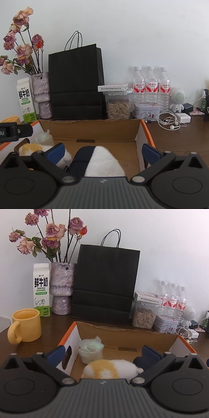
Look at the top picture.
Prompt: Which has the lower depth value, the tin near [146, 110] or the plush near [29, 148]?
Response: plush

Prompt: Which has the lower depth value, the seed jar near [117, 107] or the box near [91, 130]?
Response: box

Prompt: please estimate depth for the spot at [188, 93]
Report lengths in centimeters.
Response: 52.6

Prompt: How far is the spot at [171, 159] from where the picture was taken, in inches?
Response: 2.7

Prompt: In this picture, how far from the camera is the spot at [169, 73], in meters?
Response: 0.526

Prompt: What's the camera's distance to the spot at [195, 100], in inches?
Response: 20.7

